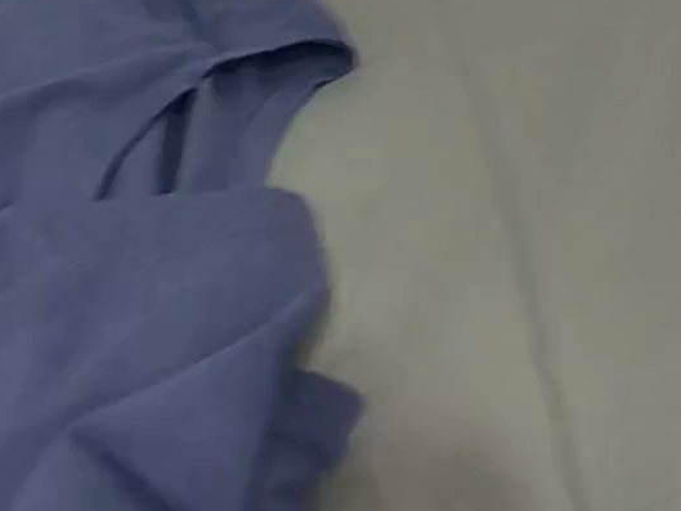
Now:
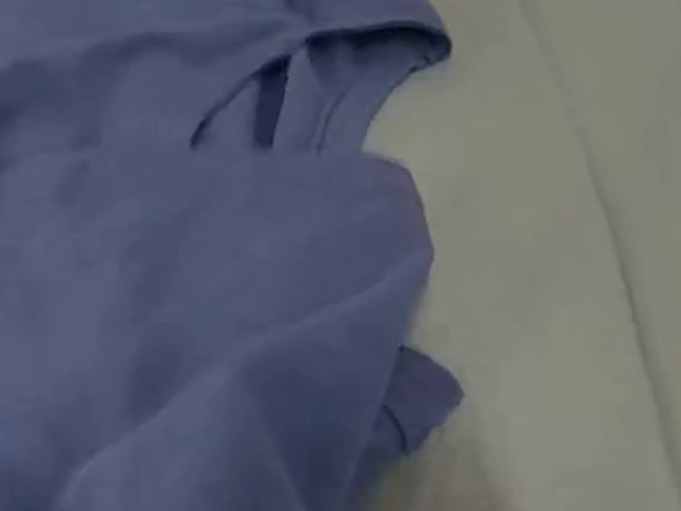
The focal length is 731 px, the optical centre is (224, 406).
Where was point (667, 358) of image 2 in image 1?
[565, 364]
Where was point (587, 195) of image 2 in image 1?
[486, 199]
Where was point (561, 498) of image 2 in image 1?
out of view
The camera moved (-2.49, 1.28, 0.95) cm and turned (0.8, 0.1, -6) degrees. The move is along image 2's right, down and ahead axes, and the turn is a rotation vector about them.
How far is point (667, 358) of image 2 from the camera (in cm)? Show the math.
Same point in image 1: (565, 364)
Lens distortion: too large to triangulate
Depth ≈ 16.2 cm
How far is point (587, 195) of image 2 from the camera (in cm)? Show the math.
Same point in image 1: (486, 199)
Lens distortion: too large to triangulate
Depth ≈ 19.9 cm
